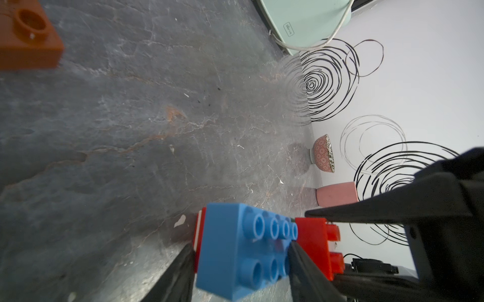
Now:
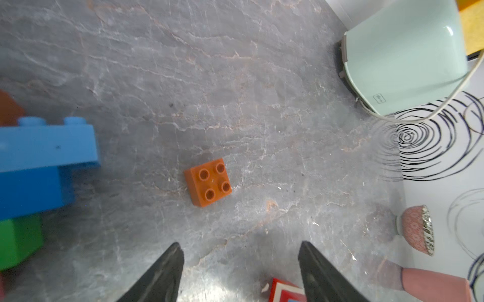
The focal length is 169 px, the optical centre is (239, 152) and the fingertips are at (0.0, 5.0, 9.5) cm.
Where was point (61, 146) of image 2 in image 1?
out of view
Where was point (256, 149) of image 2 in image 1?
[135, 25]
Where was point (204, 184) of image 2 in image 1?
out of view
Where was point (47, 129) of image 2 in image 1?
out of view
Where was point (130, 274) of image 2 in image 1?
out of view
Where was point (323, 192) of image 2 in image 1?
[245, 115]
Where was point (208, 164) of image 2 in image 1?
out of view
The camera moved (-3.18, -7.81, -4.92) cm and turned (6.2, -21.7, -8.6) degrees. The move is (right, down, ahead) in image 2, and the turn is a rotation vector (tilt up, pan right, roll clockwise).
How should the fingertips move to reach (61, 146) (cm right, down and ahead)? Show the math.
Match in image 1: out of view, so can't triangulate
Depth ≈ 8.5 cm
Right of the camera = (x − centre x) × depth ÷ focal length = (61 − 239) × 8.5 ÷ 169 = -9.0 cm
Down from the camera = (y − centre y) × depth ÷ focal length = (146 − 152) × 8.5 ÷ 169 = -0.3 cm
From the fingertips = (right, down, depth) − fingertips = (-9.0, -0.3, 8.5) − (0.0, 5.0, 9.5) = (-9.0, -5.3, -1.0) cm
Between the fingers? no
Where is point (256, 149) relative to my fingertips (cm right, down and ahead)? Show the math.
Match in image 1: (135, 25)
Lens distortion: small
With the camera's turn undone = (135, 25) rotated by (-6.2, 21.7, 8.6) degrees = (228, 57)
Parallax in y = 57 − 149 = -92 px
Pixels from centre = 57 − 152 = -95 px
Depth = (focal length × move down − pixels from centre × move ahead) ÷ parallax = (169 × (-7.81) − (-95) × (-4.92)) ÷ (-92) = (-1319.89 − 467.4) ÷ (-92) = -1787.29 ÷ (-92) = 19.4 cm
Right of the camera = (x − centre x) × depth ÷ focal length = (256 − 239) × 19.4 ÷ 169 = 2.0 cm
Down from the camera = (y − centre y) × depth ÷ focal length = (149 − 152) × 19.4 ÷ 169 = -0.3 cm
From the fingertips = (right, down, depth) − fingertips = (2.0, -0.3, 19.4) − (0.0, 5.0, 9.5) = (2.0, -5.3, 9.9) cm
Between the fingers? no
